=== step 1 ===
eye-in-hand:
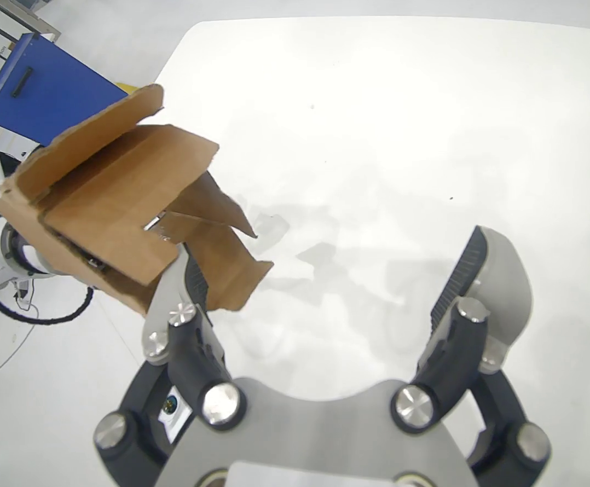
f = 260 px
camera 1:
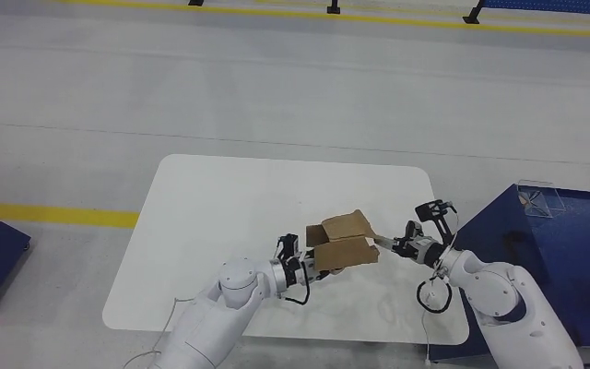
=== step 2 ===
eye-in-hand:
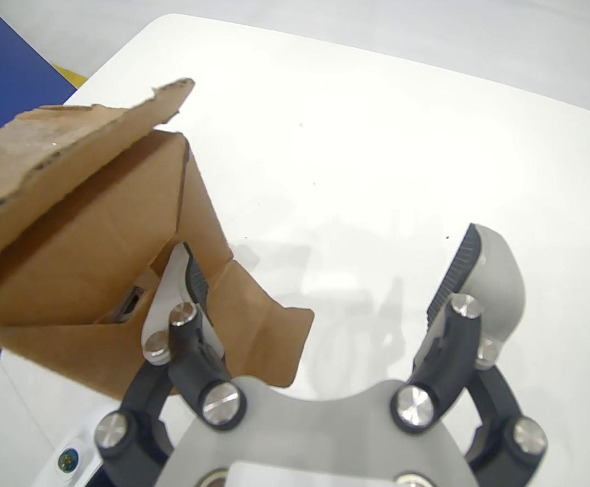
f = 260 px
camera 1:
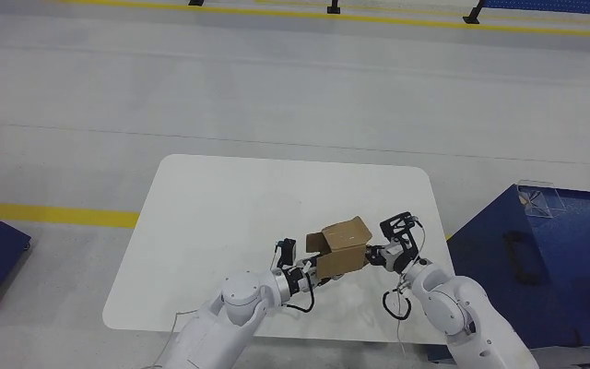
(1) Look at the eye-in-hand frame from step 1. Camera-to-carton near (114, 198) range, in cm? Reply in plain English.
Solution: I'd say 12.3 cm.
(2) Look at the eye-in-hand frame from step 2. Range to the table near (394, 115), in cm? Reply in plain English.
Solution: The depth is 34.7 cm.
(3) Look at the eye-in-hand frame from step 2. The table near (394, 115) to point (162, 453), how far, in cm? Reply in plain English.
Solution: The distance is about 40.2 cm.
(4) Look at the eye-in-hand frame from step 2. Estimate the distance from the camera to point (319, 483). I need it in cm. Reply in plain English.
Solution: Around 5.0 cm.
